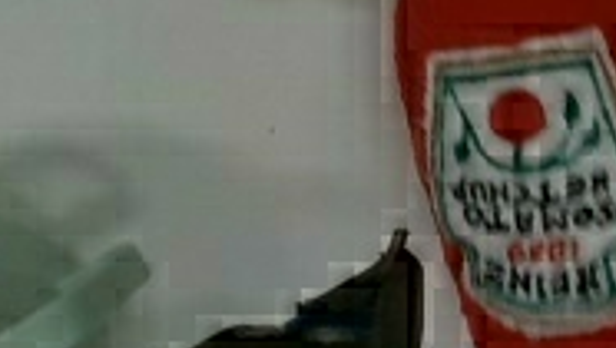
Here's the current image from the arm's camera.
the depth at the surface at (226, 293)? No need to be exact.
29 cm
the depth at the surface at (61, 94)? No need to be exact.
29 cm
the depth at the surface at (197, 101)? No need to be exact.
29 cm
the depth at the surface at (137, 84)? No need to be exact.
29 cm
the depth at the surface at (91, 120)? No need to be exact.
29 cm
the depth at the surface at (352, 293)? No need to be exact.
13 cm
